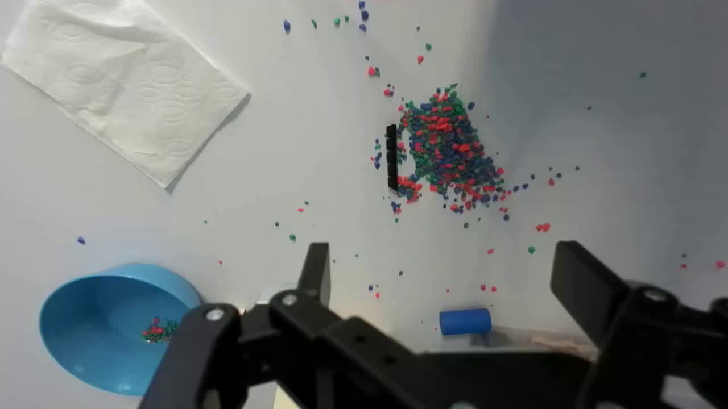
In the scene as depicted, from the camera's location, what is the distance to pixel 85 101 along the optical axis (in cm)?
40.6

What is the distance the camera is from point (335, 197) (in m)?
0.464

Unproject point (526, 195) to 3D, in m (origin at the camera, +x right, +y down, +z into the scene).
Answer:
(0.179, -0.013, 0.465)

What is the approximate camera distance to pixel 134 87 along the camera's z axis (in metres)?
0.401

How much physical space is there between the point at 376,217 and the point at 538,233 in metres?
0.190

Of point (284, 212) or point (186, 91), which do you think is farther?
point (284, 212)

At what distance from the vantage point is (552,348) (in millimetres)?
523

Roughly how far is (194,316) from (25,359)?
0.628 metres

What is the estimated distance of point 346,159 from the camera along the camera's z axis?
0.444 metres

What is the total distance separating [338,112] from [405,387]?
37.1 centimetres

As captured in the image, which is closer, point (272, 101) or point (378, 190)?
point (272, 101)

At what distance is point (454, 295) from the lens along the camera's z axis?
0.526 m

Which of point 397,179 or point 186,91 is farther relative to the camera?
point 397,179

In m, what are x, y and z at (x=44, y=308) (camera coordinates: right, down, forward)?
(-0.325, 0.103, 0.422)

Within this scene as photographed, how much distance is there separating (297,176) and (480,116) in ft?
0.661

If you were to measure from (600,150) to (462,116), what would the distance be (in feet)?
0.507

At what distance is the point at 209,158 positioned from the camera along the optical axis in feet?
1.441

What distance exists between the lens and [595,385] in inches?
2.96

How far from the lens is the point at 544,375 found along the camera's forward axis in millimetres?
89

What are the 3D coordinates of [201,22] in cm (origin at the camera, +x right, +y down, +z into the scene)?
(-15.0, -16.8, 38.0)

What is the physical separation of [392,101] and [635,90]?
0.242 meters
